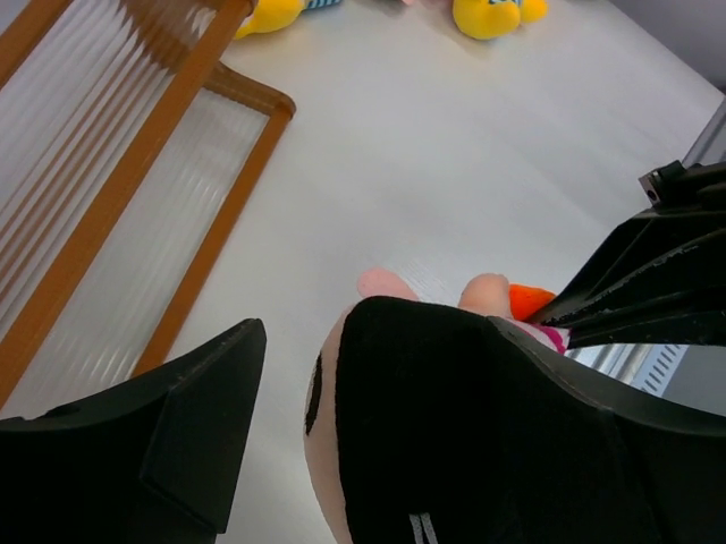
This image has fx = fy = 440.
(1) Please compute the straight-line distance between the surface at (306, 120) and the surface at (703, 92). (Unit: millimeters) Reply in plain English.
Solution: The surface at (306, 120) and the surface at (703, 92) sit about 620 millimeters from each other.
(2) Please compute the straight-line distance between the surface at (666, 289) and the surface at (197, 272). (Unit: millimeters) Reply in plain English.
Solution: The surface at (666, 289) and the surface at (197, 272) sit about 402 millimeters from each other.
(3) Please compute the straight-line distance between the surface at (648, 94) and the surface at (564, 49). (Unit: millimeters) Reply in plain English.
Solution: The surface at (648, 94) and the surface at (564, 49) sit about 144 millimeters from each other.
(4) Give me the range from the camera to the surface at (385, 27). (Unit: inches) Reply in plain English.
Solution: The distance from the camera to the surface at (385, 27) is 23.6 inches.
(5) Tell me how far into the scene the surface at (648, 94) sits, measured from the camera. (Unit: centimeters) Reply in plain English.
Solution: In this image, the depth of the surface at (648, 94) is roughly 65.7 centimeters.
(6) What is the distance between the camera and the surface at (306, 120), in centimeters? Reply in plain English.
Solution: The surface at (306, 120) appears at a camera distance of 53.6 centimeters.
